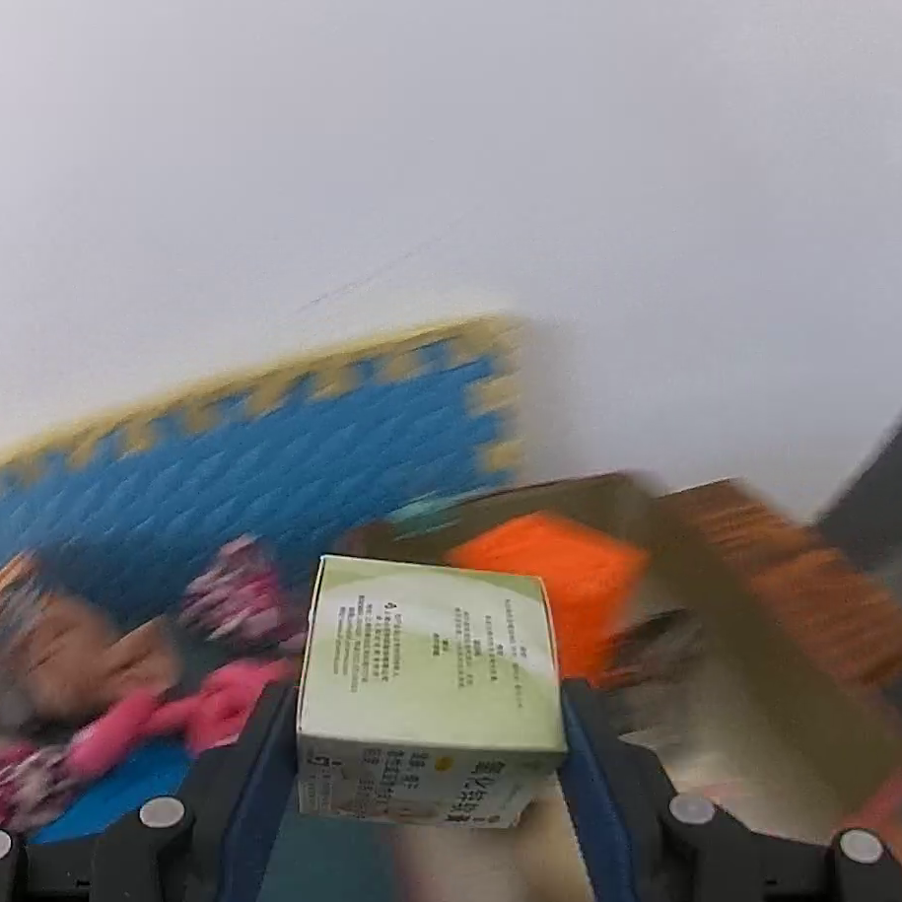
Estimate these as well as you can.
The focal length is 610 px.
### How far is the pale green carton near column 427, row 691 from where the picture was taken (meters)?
0.108m

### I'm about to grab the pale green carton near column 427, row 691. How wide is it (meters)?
0.048m

